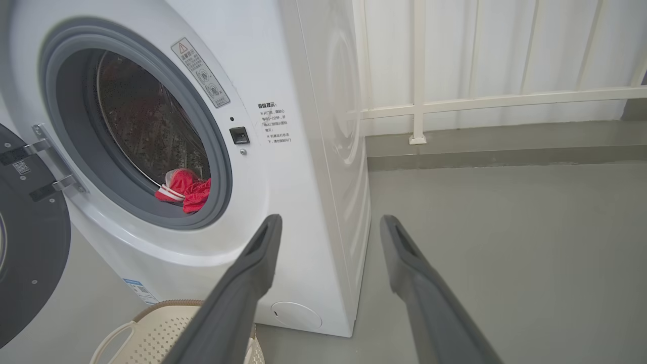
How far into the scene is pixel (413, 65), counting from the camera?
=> Approximately 89.8 cm.
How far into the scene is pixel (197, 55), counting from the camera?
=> Approximately 26.9 cm.
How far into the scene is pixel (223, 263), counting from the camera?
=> Approximately 43.9 cm.
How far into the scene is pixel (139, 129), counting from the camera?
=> Approximately 54.9 cm.
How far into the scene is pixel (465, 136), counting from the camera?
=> Approximately 100.5 cm.
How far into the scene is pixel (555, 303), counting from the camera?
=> Approximately 48.0 cm.
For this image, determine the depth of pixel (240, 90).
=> Approximately 25.9 cm.
